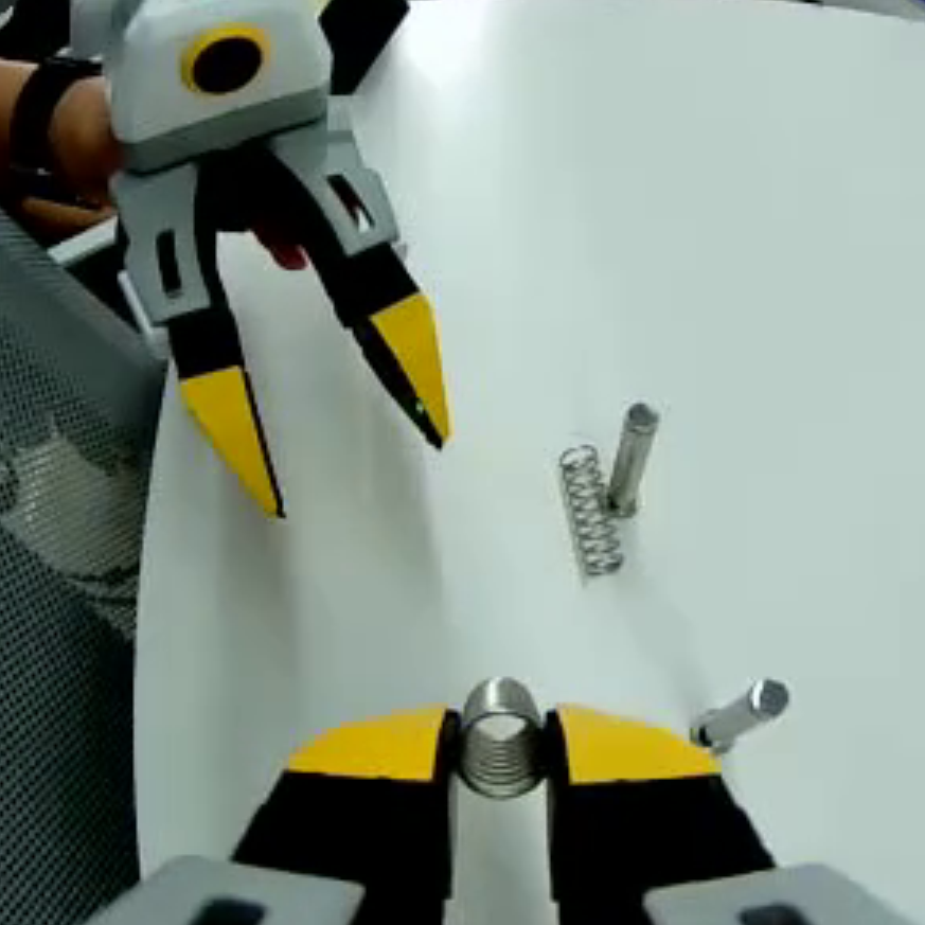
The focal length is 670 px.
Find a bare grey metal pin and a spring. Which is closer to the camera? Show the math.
Bare grey metal pin: at (764, 704), depth ≈ 15.9 cm
Spring: at (596, 538), depth ≈ 25.2 cm
Depths: 15.9 < 25.2
Closer to the camera: bare grey metal pin
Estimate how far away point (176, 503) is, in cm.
26.4
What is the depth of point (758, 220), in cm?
38.2
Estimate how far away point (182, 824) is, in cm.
18.1
